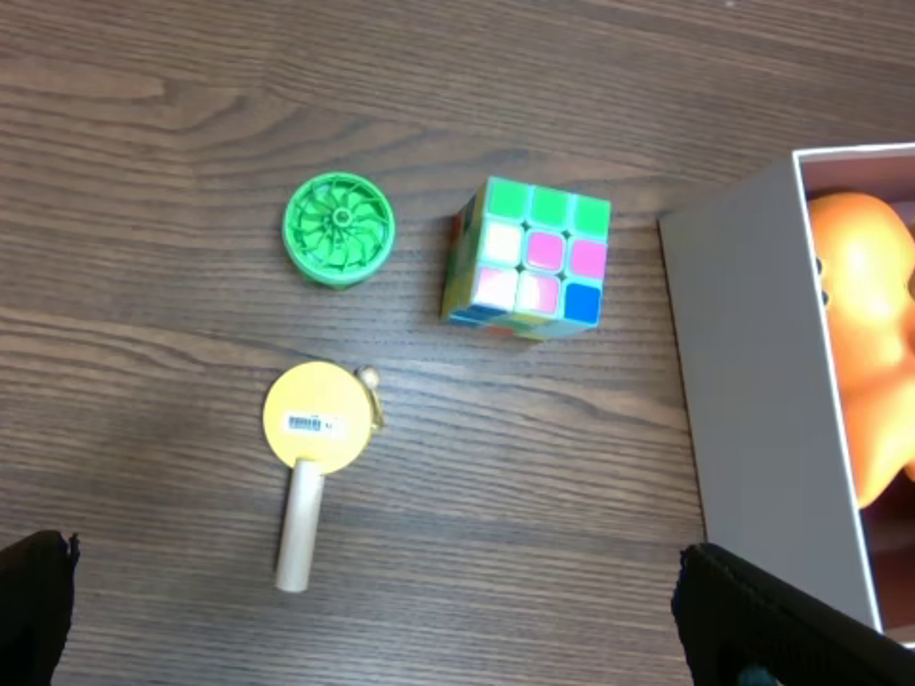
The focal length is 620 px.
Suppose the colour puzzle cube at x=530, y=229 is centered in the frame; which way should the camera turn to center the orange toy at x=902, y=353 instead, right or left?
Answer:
right
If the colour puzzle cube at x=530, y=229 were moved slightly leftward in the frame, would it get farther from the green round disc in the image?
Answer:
no
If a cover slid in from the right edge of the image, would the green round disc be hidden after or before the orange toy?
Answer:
after
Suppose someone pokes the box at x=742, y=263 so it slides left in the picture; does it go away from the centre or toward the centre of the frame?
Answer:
toward the centre
